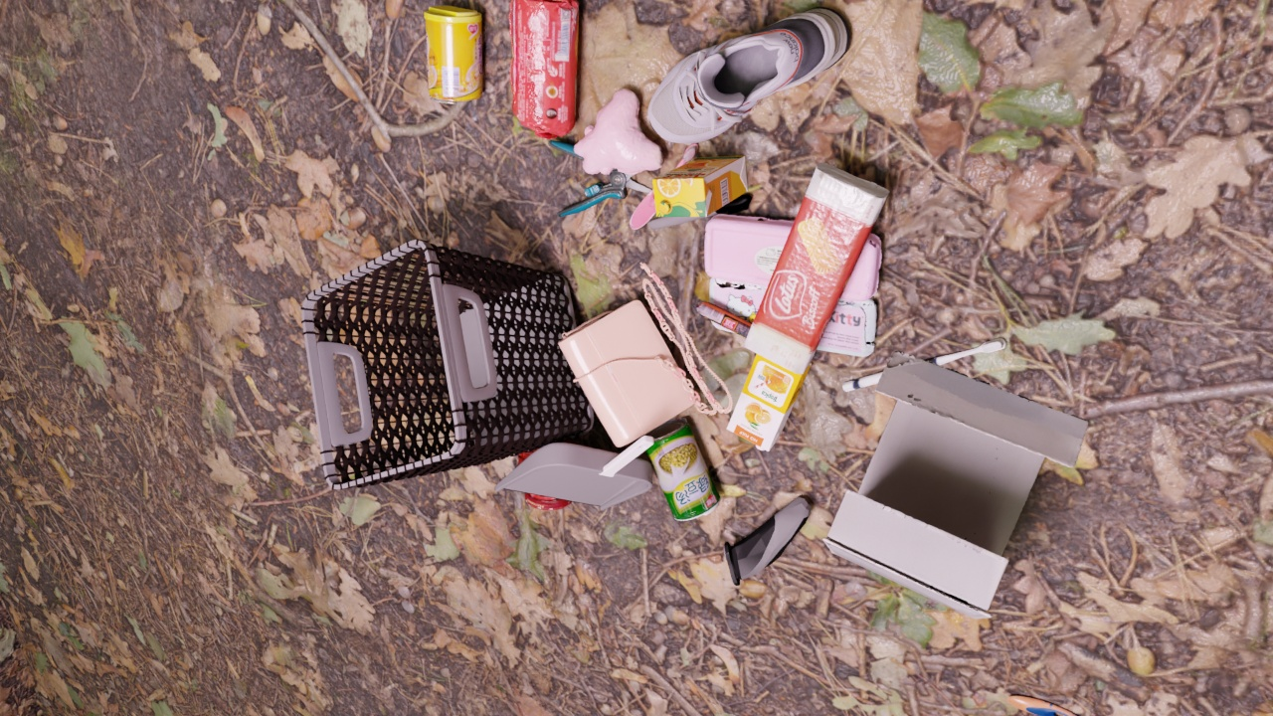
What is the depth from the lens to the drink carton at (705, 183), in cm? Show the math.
Edge pixels: (652, 190), (747, 185)
Physical span across the view: about 10.3 cm
Span in the image = sqrt((747 - 652)^2 + (190 - 185)^2) = 95 px
Focal length: about 910 px
Depth = focal length * physical span / span in the image = 910 * 10.3 / 95 = 98.7 cm
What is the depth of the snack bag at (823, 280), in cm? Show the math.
Edge pixels: (855, 176), (773, 362)
Physical span across the view: about 21.6 cm
Span in the image = sqrt((855 - 773)^2 + (362 - 176)^2) = 203 px
Depth = focal length * physical span / span in the image = 910 * 21.6 / 203 = 96.8 cm
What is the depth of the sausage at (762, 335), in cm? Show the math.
Edge pixels: (697, 311), (809, 361)
Physical span across the view: about 14.3 cm
Span in the image = sqrt((809 - 697)^2 + (361 - 311)^2) = 123 px
Depth = focal length * physical span / span in the image = 910 * 14.3 / 123 = 105.8 cm
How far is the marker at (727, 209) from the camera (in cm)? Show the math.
Edge pixels: (649, 227), (752, 199)
Physical span across the view: about 12.4 cm
Span in the image = sqrt((752 - 649)^2 + (227 - 199)^2) = 107 px
Depth = focal length * physical span / span in the image = 910 * 12.4 / 107 = 105.5 cm
